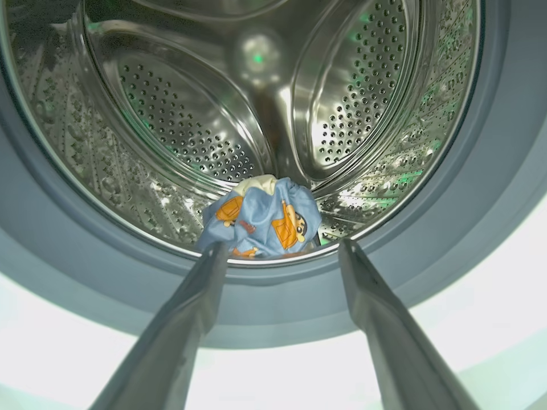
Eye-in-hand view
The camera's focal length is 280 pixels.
[request] Where in the image can you see the clothes?
[reply] [260, 218]
[request] Does this frame include the steel drum?
[reply] yes
